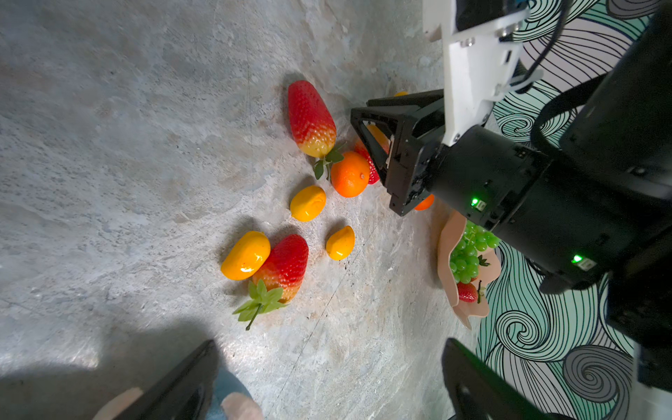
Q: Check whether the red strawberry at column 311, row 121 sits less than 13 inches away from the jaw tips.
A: yes
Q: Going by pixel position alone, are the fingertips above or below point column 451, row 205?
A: below
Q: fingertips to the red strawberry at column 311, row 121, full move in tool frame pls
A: left: 0.6 inches / up: 2.5 inches / forward: 5.5 inches
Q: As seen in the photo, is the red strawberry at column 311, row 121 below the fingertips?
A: no
